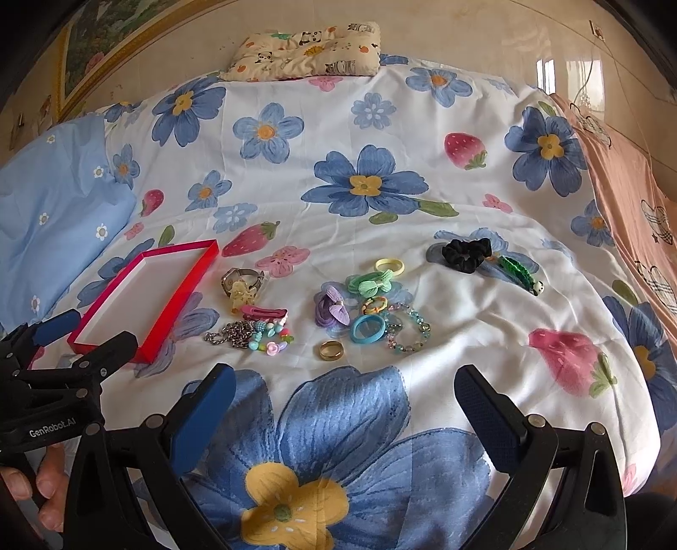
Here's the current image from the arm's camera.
The Euclidean distance from the green braided clip at (518, 273) to the black scrunchie at (466, 253) measures eight centimetres.
Along the camera's viewing axis, pixel (378, 468) is fourteen centimetres out.
Looking through the camera, the floral bedspread at (466, 322) is about twenty-five centimetres away.
The camera sees the black scrunchie at (466, 253) at a depth of thirty-four centimetres.
Between pixel (256, 477) and the floral bedspread at (466, 322), the distance is twenty-four centimetres.
The camera sees pixel (299, 138) at a depth of fifty-seven centimetres.
The range from the camera to the green braided clip at (518, 273) is twenty-nine centimetres.
The distance from pixel (299, 138) to pixel (190, 107) is thirty-five centimetres.
